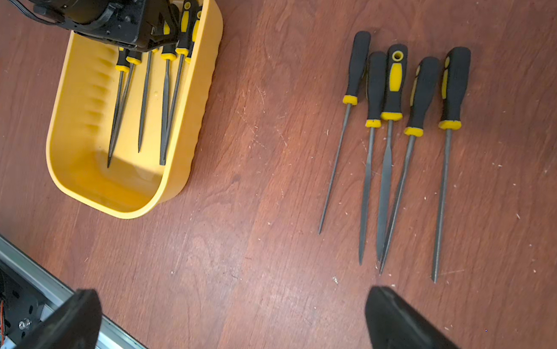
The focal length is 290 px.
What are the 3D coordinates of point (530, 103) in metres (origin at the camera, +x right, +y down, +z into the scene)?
(0.193, -0.053, 0.252)

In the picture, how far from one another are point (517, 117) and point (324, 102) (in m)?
0.146

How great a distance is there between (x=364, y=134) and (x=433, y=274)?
0.392ft

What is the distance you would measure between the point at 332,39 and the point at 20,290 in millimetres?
494

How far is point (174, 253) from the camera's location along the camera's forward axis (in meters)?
0.320

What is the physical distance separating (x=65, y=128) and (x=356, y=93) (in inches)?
12.41

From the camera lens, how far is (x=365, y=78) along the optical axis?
27.5 centimetres

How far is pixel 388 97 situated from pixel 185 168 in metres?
0.201

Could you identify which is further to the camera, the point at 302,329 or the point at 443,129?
the point at 302,329

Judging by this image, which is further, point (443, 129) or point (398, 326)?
point (443, 129)

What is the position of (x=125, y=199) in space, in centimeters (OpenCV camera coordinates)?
(-16.4, 2.5, 29.0)

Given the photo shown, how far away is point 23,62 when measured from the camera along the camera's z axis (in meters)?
0.378

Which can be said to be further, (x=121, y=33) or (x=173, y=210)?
(x=173, y=210)

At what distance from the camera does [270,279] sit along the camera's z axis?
0.972 ft

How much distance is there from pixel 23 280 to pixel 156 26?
1.252ft

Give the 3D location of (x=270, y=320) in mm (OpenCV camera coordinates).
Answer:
(-11, 131, 297)

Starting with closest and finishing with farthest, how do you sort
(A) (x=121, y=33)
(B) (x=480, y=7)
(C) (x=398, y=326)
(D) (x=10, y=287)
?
1. (C) (x=398, y=326)
2. (A) (x=121, y=33)
3. (B) (x=480, y=7)
4. (D) (x=10, y=287)

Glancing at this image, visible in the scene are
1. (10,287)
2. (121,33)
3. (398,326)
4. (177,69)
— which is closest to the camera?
(398,326)

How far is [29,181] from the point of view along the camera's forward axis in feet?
1.221

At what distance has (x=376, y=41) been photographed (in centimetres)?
27.2

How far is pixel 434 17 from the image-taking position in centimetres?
26.3

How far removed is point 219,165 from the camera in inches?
12.03

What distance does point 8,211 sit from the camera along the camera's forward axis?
38.2 centimetres
